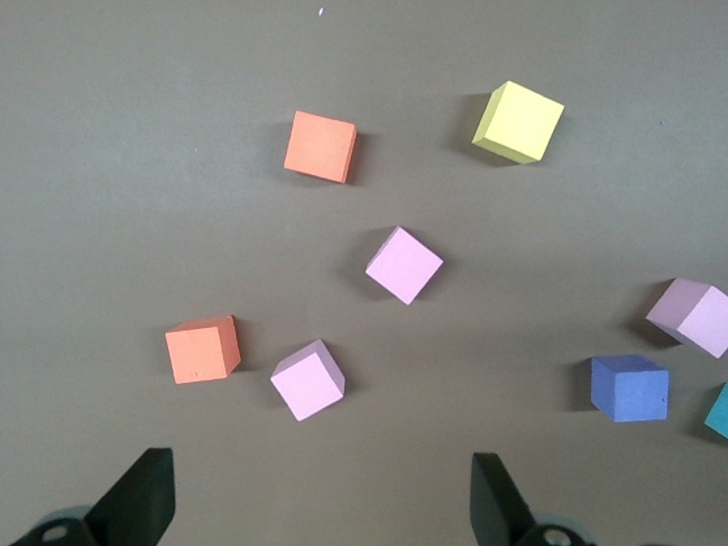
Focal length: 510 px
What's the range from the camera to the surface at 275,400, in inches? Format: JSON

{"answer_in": 24.6}

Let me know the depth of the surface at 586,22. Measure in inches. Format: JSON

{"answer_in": 22.3}

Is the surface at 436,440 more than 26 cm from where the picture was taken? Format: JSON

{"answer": true}

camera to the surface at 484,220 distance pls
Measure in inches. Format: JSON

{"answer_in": 23.4}

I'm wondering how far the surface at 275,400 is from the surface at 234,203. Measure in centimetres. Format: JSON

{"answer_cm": 24.7}

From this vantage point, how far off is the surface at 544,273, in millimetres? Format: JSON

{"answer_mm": 604}

